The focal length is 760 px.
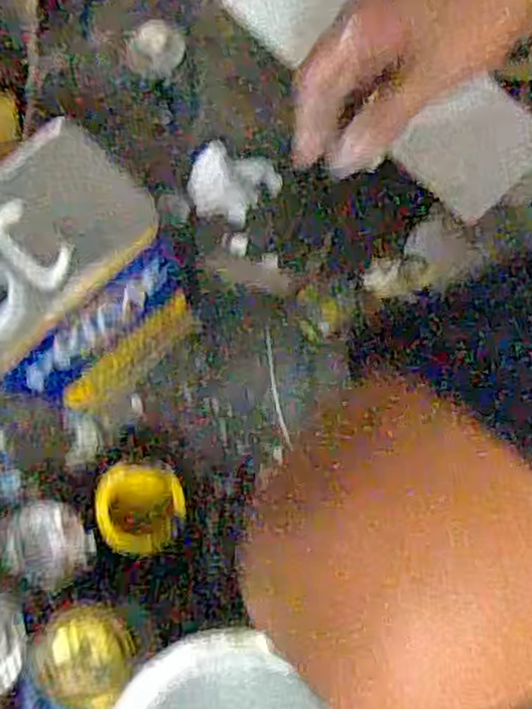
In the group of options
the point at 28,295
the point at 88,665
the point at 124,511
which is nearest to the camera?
the point at 28,295

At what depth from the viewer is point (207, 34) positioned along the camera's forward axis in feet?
2.305

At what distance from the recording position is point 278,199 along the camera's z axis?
2.499 ft

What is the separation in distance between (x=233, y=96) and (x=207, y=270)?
171 mm

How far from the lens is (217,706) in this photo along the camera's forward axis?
1.613 feet

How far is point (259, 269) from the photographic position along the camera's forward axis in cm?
75.4

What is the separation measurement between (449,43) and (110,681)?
19.15 inches

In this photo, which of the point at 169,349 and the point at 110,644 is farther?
the point at 169,349

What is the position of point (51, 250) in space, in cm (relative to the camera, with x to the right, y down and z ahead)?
(-14.4, -7.0, 51.2)

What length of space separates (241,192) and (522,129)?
28.4 centimetres

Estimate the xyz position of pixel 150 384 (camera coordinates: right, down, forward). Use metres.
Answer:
(-0.109, 0.028, 0.720)

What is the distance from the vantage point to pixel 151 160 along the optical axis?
2.455 ft

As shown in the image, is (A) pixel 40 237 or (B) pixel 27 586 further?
(B) pixel 27 586

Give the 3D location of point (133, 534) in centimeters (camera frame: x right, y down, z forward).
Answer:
(-11.0, 14.9, 63.8)

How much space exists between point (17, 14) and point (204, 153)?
0.208 metres

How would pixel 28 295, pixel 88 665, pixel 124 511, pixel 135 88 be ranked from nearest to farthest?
pixel 28 295
pixel 88 665
pixel 124 511
pixel 135 88

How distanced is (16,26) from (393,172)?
373mm

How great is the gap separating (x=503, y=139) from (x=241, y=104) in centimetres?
26.5

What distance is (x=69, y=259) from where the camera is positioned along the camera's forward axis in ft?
1.671

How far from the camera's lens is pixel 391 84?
41.1cm

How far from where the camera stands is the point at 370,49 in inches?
15.81

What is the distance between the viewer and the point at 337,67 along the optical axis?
1.347ft

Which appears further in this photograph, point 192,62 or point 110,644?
point 192,62
